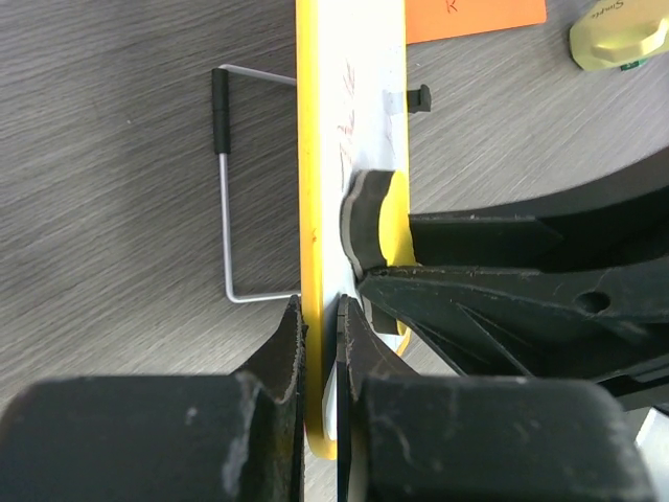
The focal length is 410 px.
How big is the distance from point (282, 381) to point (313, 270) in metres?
0.06

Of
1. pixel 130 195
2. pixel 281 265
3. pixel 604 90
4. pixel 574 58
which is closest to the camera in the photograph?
pixel 130 195

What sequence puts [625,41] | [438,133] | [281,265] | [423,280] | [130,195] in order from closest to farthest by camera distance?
[423,280] < [130,195] < [281,265] < [438,133] < [625,41]

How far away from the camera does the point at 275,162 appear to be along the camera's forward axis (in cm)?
28.7

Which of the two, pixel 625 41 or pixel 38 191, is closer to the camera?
pixel 38 191

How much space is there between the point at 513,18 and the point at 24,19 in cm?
42.9

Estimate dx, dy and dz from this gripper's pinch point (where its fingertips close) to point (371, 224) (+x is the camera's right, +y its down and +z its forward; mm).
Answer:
(16, -29, -2)

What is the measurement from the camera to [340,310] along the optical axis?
13.1 cm

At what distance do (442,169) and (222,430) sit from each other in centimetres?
37.3

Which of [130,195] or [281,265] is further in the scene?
[281,265]

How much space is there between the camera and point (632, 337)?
12.7cm

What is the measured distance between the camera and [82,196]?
0.22 meters

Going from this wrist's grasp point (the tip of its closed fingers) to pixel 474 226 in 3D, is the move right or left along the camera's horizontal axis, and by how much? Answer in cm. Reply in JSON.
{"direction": "right", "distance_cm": 6.1}

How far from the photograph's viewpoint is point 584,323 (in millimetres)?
132

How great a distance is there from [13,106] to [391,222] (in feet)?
0.67

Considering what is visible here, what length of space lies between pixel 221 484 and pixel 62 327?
23.4 centimetres

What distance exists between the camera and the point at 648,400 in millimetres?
139

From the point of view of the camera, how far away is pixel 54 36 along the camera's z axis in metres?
0.22

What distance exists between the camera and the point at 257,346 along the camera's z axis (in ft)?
0.92

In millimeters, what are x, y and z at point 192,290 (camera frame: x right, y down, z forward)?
(-89, 23, 256)

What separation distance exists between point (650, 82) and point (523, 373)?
712mm

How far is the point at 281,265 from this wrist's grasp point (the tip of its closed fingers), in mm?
144

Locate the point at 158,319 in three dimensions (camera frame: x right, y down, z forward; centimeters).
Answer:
(-10.6, 4.0, 24.5)

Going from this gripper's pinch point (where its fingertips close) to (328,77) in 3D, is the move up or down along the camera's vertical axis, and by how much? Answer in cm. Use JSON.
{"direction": "up", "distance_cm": 7.9}

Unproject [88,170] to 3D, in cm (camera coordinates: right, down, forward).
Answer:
(-13.7, -4.6, 22.5)

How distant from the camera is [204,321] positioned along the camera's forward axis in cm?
26.0

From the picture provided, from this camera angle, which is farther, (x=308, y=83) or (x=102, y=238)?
(x=102, y=238)
